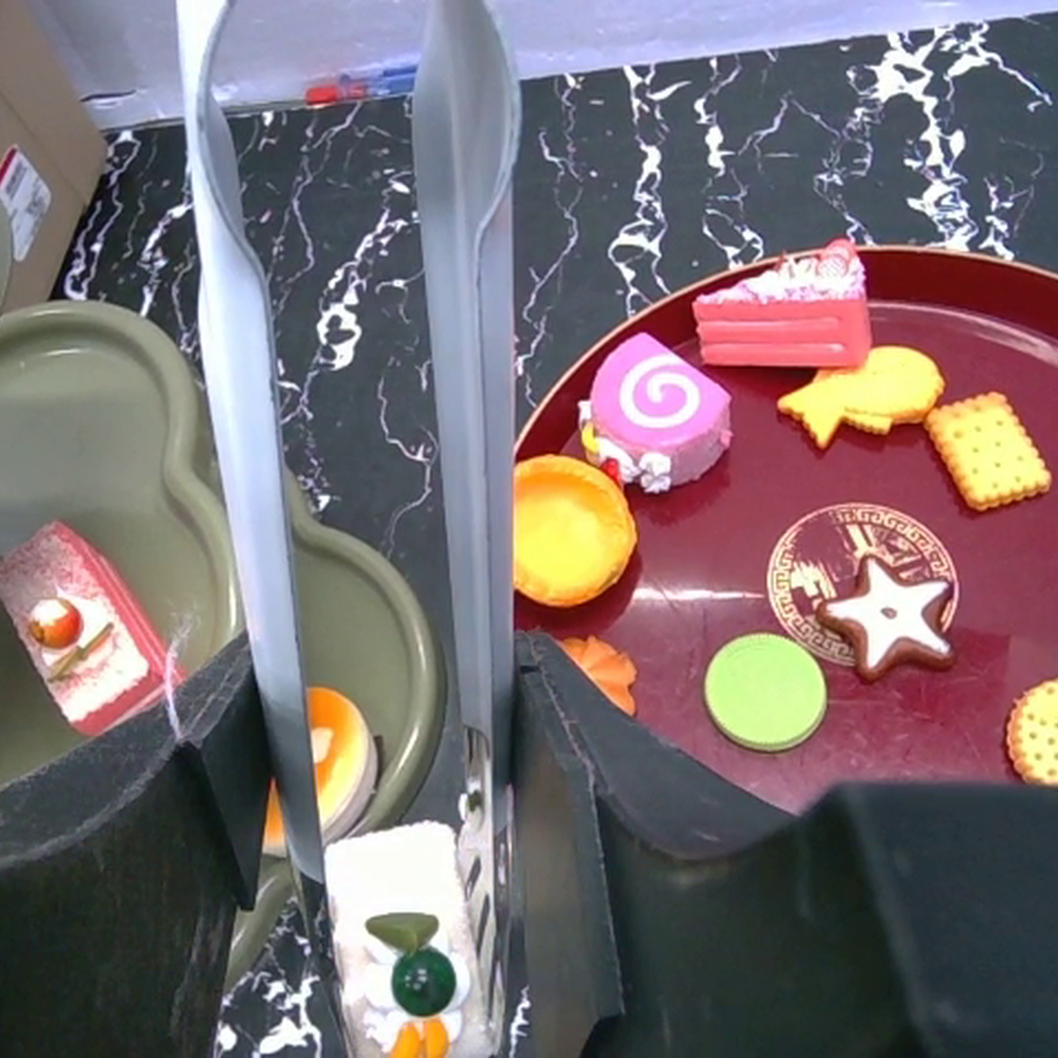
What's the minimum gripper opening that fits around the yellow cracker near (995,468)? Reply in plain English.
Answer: Approximately 33 mm.
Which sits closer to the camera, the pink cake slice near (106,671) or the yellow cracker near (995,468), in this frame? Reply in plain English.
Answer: The pink cake slice is in front.
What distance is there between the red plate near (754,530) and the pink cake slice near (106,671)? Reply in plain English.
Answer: Looks like 265 mm.
